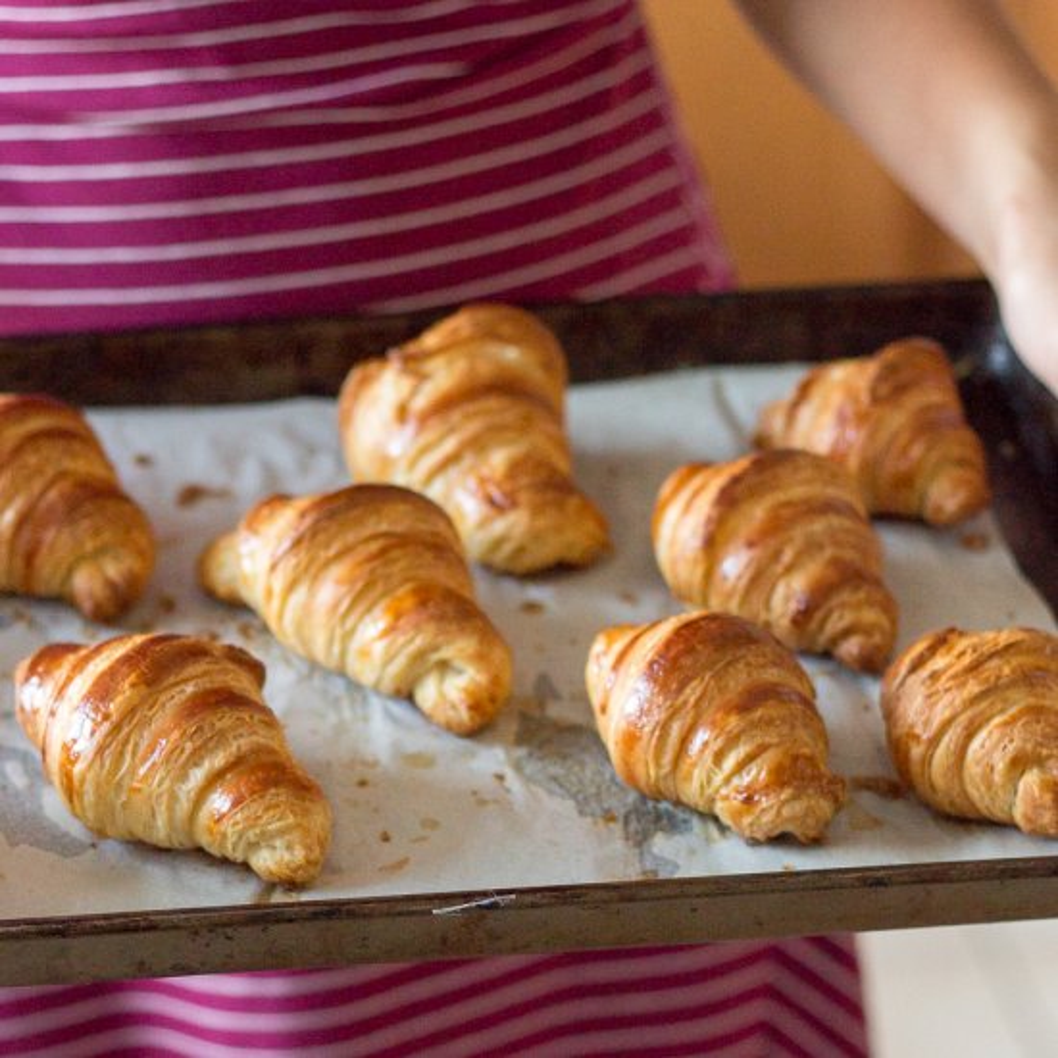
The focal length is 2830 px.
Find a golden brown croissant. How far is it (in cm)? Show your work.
Location: (174, 751)
Edges: (24, 662), (327, 839)
Apparent size = √((327 − 24)² + (839 − 662)²) = 351 px
True size ≈ 11.0 cm
Depth = focal length × true size / apparent size = 2830 × 11.0 / 351 = 88.7 cm
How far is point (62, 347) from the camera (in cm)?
111.2
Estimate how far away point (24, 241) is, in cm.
112.5
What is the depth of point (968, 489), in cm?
105.9
